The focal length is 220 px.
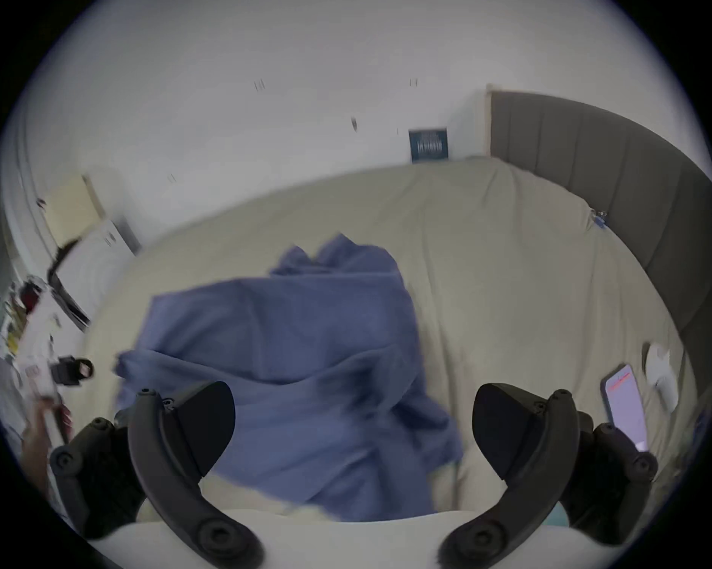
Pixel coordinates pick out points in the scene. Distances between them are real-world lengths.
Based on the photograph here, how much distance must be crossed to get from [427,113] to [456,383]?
3.141 feet

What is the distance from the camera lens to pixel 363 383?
192 millimetres

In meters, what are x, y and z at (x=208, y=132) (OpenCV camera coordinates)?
(-0.664, -0.686, 0.655)

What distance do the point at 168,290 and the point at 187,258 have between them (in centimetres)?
14.4

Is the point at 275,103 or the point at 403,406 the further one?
the point at 275,103

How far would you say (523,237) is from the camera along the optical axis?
31.8cm

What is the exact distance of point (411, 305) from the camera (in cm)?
27.0

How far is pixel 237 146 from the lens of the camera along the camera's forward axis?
73.2cm

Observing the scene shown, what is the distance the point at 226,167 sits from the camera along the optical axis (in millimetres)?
790

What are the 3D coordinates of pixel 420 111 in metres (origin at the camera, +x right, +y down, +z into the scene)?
(0.266, -0.709, 0.669)

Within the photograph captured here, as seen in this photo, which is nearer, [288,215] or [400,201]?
[400,201]

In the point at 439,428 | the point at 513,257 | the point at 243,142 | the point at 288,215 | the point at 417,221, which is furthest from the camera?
the point at 243,142

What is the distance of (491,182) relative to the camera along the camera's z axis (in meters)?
0.49

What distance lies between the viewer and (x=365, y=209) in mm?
492

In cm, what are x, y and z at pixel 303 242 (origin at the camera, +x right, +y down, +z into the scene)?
(-11.2, -8.9, 44.1)

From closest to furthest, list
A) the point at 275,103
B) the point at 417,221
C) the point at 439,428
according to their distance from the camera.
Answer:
the point at 439,428
the point at 417,221
the point at 275,103

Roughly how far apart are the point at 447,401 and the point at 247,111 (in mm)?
1097

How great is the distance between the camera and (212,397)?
6.2cm

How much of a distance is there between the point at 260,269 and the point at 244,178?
0.71m

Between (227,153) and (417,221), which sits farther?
(227,153)

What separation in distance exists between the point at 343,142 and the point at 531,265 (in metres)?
0.82

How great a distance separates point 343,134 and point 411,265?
73.0 cm

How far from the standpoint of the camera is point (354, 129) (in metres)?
0.73
